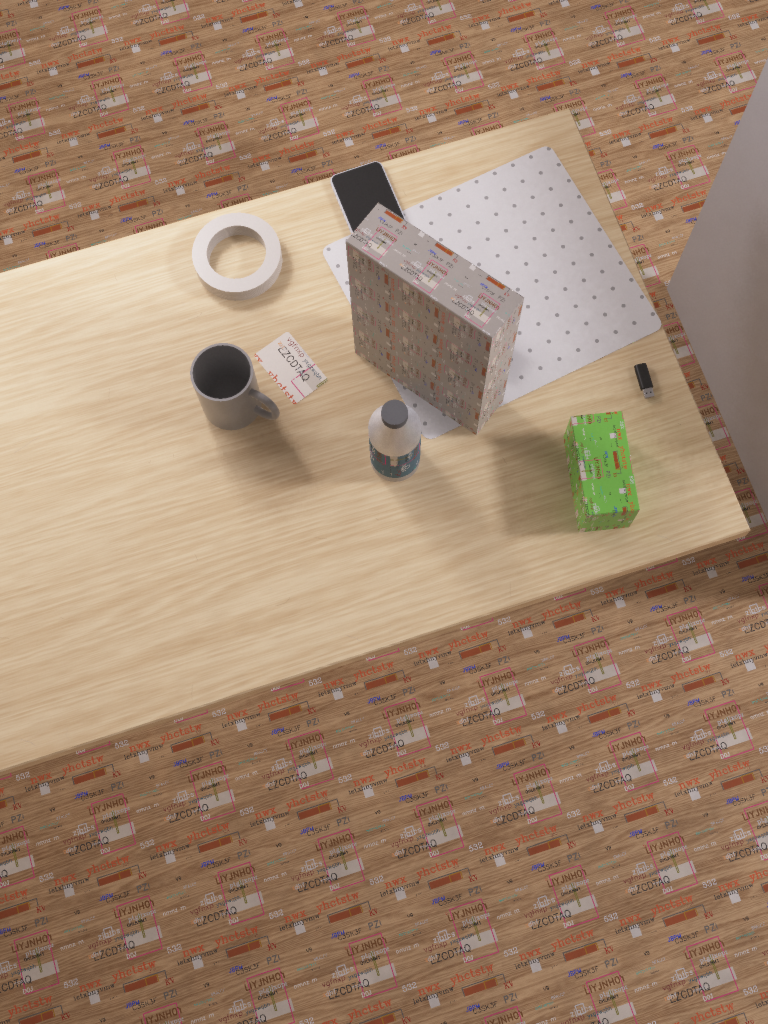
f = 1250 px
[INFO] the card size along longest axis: 0.08m
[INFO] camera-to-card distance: 1.57m
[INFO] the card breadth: 0.05m
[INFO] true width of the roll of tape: 0.11m
